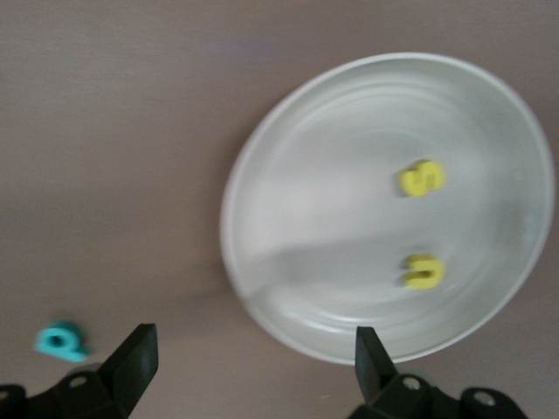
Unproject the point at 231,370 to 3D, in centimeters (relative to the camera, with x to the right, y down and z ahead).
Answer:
(-3.9, 12.5, 26.2)

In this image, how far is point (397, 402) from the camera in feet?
0.314

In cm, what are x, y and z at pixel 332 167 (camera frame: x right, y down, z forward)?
(3.1, -2.7, 20.9)

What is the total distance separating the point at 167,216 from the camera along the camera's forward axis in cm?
21.9

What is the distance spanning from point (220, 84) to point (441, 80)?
4.89 inches

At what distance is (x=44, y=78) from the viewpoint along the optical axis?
18.9cm

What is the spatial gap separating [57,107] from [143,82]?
0.053 metres

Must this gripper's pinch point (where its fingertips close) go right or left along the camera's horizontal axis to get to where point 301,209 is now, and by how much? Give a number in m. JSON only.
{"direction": "right", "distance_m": 0.024}

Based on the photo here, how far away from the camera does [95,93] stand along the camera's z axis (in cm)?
19.4

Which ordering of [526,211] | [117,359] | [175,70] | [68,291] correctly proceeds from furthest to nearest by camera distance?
1. [68,291]
2. [526,211]
3. [175,70]
4. [117,359]

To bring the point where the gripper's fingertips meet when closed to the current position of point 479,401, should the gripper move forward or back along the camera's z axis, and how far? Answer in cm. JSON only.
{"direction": "back", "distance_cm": 7.0}

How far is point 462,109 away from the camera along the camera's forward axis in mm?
196

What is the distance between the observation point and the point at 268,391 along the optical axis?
0.890ft

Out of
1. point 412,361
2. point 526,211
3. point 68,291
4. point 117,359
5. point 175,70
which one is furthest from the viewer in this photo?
point 412,361

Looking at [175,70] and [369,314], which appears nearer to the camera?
[175,70]

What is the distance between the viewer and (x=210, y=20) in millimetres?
185

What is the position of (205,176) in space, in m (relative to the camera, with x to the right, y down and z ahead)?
(-0.048, -0.021, 0.212)

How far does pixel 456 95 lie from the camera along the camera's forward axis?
0.190 meters

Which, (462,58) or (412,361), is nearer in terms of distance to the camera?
(462,58)

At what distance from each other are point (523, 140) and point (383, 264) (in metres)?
0.112

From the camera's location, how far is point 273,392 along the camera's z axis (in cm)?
27.2

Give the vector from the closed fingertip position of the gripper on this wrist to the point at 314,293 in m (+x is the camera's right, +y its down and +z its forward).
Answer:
(0.034, -0.002, 0.072)

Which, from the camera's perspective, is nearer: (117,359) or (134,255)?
(117,359)

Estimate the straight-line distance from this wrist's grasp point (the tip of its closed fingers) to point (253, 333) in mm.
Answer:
95

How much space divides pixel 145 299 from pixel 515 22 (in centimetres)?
29.3

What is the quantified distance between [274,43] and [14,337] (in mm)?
270

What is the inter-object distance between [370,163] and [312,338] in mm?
128
